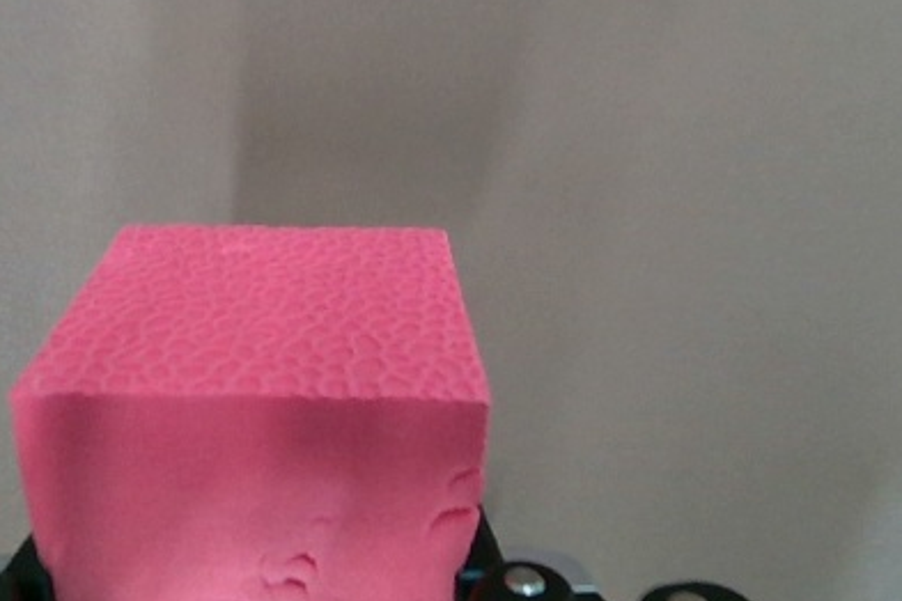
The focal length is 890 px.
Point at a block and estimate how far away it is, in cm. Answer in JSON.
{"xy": [249, 414], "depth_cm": 11.2}
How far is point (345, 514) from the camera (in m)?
0.116
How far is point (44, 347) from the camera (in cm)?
12.2
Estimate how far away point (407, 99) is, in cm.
22.9
